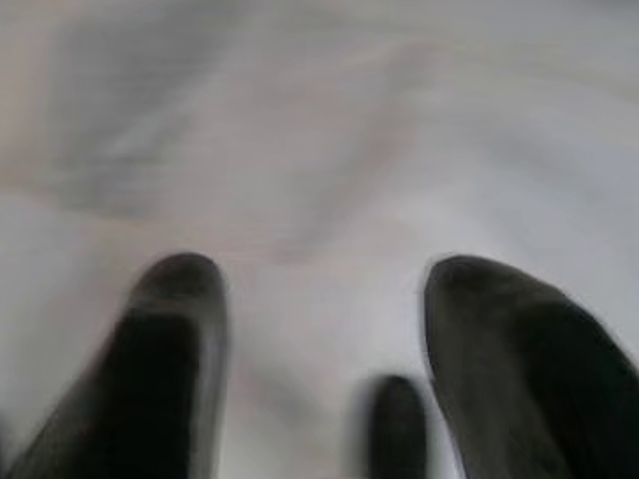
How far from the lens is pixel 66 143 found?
2.324ft

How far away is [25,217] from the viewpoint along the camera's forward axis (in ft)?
2.292

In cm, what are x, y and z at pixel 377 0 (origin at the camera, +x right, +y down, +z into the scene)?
(5.9, -24.9, 75.1)

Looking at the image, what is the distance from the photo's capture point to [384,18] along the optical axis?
2.459ft

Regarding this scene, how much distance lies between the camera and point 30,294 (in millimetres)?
687

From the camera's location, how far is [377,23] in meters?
0.747

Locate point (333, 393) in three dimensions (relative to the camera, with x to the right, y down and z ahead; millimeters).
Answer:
(11, 132, 615)

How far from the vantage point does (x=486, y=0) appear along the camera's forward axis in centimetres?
76.7

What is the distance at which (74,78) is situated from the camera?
717 millimetres

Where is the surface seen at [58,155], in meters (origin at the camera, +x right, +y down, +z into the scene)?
(-0.269, -0.086, 0.707)

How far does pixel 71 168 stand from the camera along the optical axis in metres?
0.705

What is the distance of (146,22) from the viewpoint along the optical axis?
2.381 ft
